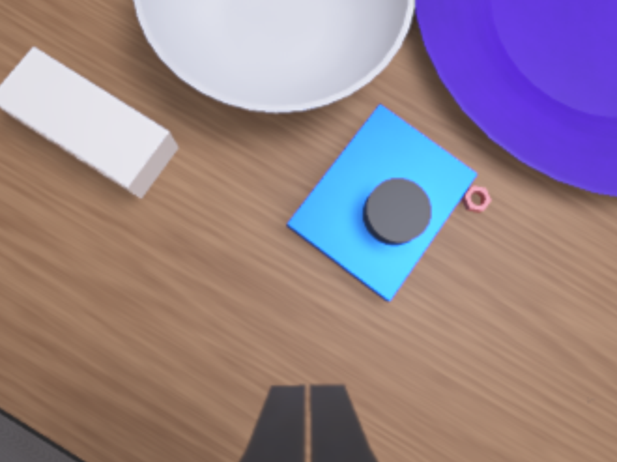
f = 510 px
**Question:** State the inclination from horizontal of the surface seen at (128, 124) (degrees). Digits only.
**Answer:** 0

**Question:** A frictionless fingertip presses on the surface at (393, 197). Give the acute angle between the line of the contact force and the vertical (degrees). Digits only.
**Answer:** 0

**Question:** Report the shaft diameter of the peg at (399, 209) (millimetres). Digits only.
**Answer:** 33

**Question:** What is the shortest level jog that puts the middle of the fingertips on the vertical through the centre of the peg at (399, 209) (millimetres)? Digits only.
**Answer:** 86

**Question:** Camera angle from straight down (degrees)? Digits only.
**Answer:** 9

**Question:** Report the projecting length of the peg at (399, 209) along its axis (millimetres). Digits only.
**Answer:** 15

